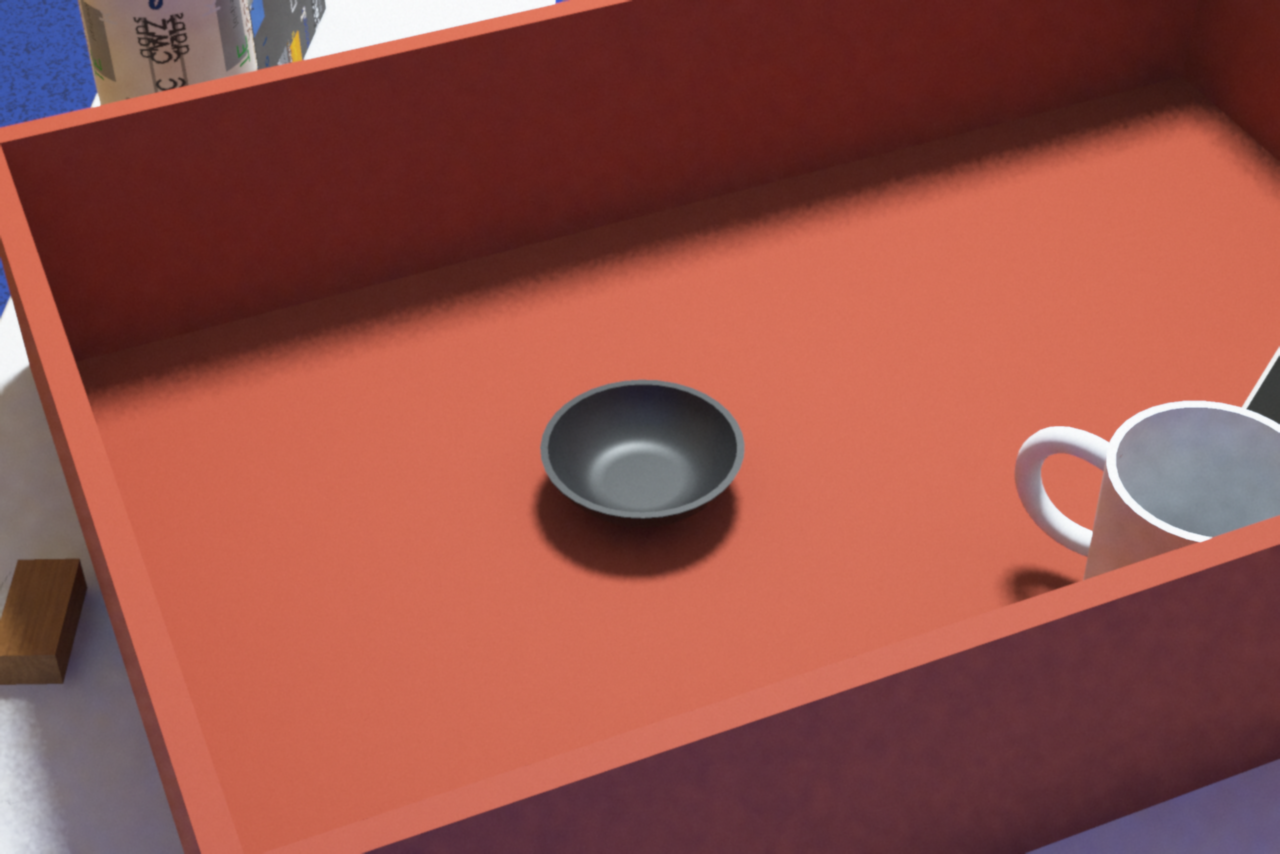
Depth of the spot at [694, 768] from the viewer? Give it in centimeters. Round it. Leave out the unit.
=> 62
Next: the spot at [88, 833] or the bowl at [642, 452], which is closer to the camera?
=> spot at [88, 833]
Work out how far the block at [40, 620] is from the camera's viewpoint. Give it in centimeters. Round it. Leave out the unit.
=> 79
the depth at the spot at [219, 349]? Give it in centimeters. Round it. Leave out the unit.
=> 92
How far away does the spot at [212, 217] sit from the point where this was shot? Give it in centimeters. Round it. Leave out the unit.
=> 90
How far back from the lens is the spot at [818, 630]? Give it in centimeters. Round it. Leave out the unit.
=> 80
